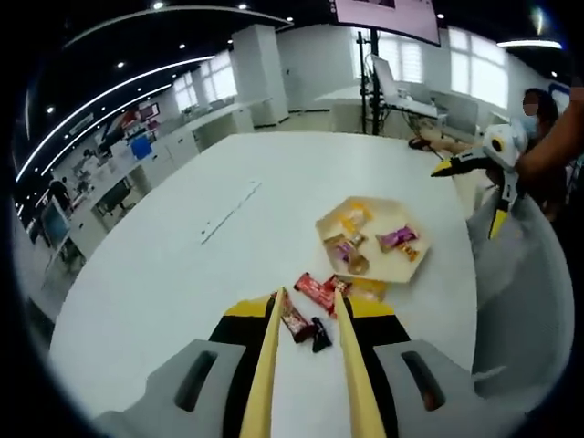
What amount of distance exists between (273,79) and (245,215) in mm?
4213

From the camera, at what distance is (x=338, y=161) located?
0.621 m

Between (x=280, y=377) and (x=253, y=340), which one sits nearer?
(x=253, y=340)

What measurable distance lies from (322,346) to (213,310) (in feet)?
0.634

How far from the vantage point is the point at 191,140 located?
77.78 inches

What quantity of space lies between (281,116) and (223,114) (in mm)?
1892

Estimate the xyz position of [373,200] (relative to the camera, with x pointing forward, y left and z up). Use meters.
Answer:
(0.398, -0.145, 0.035)

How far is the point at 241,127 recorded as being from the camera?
8.924ft

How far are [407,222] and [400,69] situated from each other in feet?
14.363

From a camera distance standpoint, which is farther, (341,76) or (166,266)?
(341,76)

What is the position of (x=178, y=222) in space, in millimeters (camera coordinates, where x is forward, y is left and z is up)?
(488, 384, -17)

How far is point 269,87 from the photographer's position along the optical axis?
11.062 feet

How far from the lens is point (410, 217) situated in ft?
1.159

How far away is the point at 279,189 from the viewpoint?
1.751 ft

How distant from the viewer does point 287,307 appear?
0.873 ft

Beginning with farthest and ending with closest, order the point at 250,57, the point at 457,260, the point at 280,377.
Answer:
the point at 250,57 → the point at 457,260 → the point at 280,377

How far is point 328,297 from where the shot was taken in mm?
268
